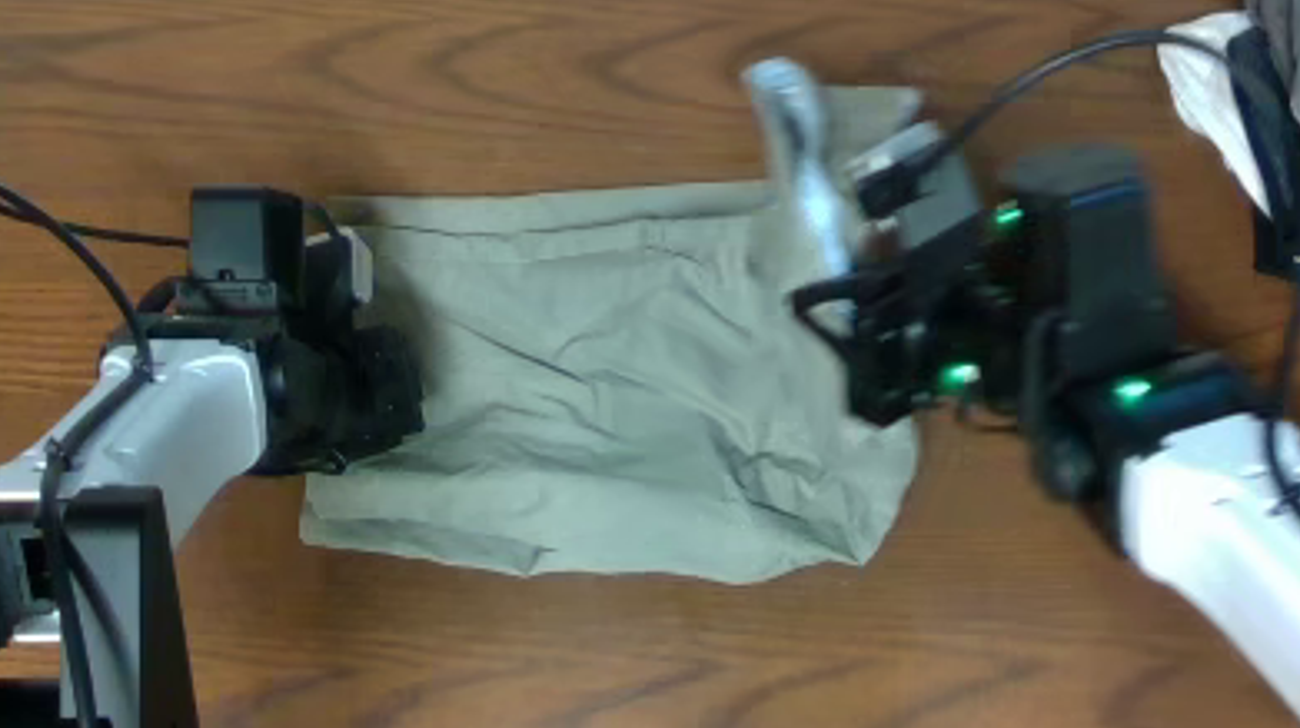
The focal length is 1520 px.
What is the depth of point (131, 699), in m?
0.482
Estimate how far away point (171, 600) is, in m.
0.512
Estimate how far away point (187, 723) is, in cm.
52.8
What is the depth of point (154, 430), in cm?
57.4
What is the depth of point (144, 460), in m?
0.549
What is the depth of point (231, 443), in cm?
65.2
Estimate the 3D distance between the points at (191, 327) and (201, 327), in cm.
0.5
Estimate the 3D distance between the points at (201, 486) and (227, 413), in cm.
4.4
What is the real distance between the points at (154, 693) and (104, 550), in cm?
4.9
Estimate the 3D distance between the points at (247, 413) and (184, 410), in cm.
6.2
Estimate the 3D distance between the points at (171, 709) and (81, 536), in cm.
6.7
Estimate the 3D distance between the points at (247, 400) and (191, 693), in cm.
17.2
